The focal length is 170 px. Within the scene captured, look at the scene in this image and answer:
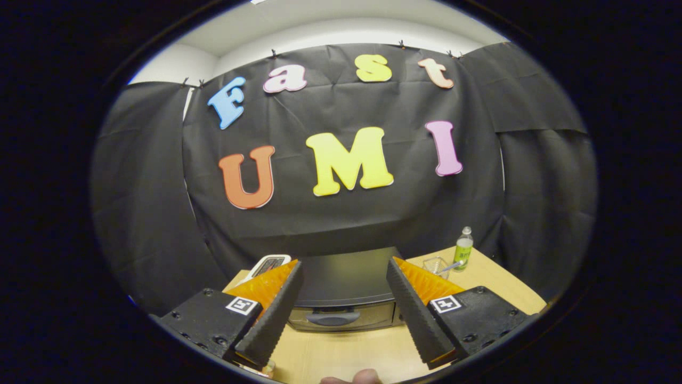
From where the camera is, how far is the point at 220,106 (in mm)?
632

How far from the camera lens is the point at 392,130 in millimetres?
724

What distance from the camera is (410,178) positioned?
72.6 cm

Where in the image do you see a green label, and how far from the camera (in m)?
[463,249], 0.444 m

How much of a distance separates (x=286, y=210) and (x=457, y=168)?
844 millimetres

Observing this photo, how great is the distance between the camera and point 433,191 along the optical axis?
724mm

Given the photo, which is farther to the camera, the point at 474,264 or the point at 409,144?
the point at 409,144

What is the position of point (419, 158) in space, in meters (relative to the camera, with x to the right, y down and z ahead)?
(0.338, -0.192, 0.721)

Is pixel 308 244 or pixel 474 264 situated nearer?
pixel 474 264

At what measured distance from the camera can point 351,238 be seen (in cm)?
72.6

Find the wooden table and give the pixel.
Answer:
(351, 352)

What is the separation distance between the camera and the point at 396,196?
728mm

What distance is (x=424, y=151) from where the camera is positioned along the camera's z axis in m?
0.718

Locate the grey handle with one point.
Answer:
[333, 318]

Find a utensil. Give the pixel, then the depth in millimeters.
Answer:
(451, 266), 434 millimeters

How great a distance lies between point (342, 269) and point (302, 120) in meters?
0.703

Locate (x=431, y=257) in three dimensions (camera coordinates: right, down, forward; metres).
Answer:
(0.372, 0.314, 0.627)

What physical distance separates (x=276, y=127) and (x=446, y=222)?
3.222 ft

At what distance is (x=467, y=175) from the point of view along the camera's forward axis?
0.730m

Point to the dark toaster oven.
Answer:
[343, 282]

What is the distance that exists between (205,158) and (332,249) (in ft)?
2.772
